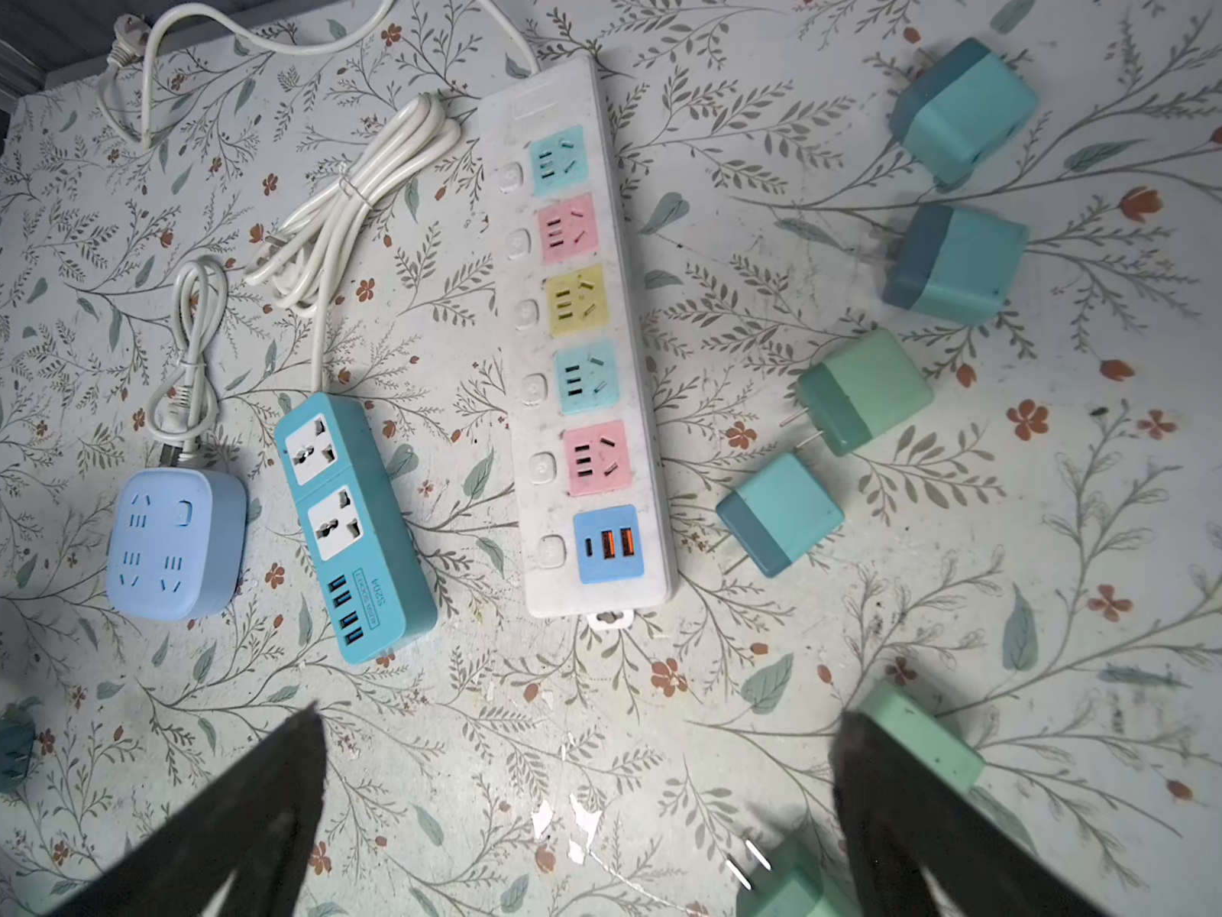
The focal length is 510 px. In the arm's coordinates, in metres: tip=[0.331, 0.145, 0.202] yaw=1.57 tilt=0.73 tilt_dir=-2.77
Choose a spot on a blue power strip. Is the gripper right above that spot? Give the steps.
Blue power strip: at (375, 590)
Where the gripper would land: (688, 619)
Gap right in the image ≈ -0.177 m
Gap up in the image ≈ 0.014 m
Image right, in the arm's axes = (cos(yaw), sin(yaw)) = (cos(1.57), sin(1.57)) = (0.001, 1.000)
Image up, in the arm's axes = (-sin(yaw), cos(yaw)) = (-1.000, 0.001)
Move = gap right × image right + gap up × image up = -0.177 × (0.001, 1.000) + 0.014 × (-1.000, 0.001) = (-0.014, -0.177) m
New position = tip + move = (0.331, 0.145) + (-0.014, -0.177) = (0.317, -0.032) m
Distance to move = √((-0.014)² + (-0.177)²) = 0.178 m
Lined up (within 0.02 m)? 0.178 ≥ 0.02, so no
